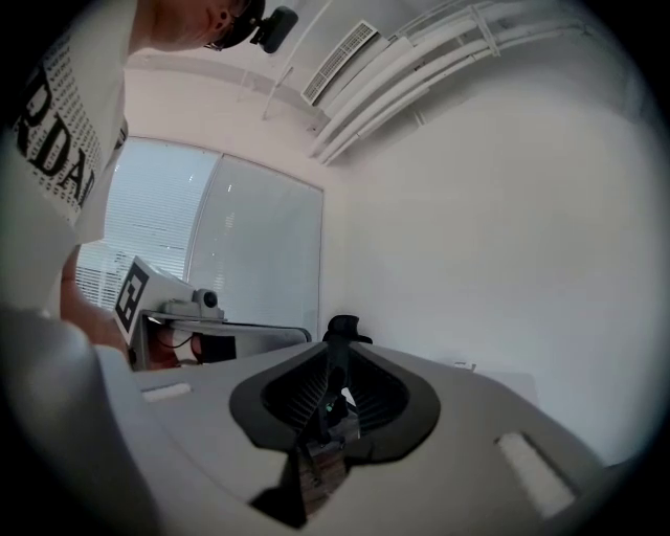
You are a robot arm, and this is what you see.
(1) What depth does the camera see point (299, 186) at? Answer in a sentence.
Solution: I'd estimate 5.0ft.
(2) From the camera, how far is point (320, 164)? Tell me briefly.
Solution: About 5.6ft from the camera.
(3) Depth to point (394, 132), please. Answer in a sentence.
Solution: It's about 4.2ft away.
